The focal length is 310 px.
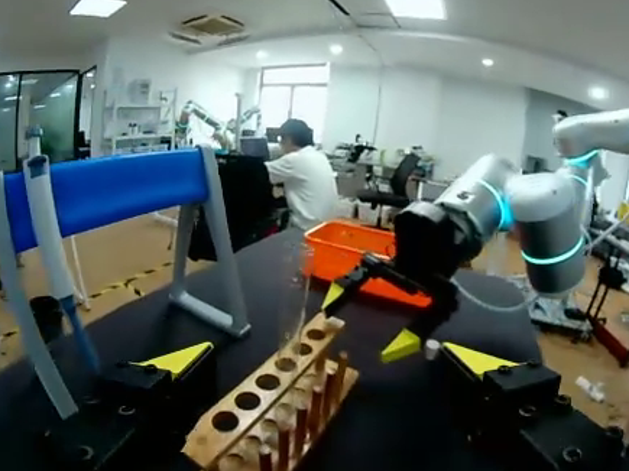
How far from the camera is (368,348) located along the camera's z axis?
439mm

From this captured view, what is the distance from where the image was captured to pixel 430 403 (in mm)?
330

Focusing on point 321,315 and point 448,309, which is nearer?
point 448,309

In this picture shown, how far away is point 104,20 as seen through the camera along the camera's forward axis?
252.7cm

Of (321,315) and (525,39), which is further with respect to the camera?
(525,39)

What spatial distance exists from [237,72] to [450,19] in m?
4.423

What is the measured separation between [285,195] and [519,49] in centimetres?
335.6

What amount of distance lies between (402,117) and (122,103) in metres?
4.585

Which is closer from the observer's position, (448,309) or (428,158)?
(448,309)

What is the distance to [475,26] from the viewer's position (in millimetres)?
2538

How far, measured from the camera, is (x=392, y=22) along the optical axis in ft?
9.920

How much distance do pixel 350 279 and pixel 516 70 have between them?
475.6 centimetres

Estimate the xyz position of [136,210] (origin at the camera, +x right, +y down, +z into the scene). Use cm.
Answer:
(-19.1, -2.7, 29.1)

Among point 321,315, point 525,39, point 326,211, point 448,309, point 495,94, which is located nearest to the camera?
point 448,309

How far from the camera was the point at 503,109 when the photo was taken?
4.077m

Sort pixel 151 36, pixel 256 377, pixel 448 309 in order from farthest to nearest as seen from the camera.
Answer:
pixel 151 36 > pixel 448 309 > pixel 256 377

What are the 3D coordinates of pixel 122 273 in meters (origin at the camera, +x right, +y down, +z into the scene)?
(-1.488, 0.293, 2.029)

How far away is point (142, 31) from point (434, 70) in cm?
471.0

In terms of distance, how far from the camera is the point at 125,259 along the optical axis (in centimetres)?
226.8

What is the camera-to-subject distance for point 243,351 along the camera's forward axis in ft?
1.334

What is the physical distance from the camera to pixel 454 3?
7.051 feet

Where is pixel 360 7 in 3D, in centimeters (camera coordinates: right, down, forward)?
(49.3, -256.8, 273.5)

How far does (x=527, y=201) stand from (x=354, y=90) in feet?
18.013
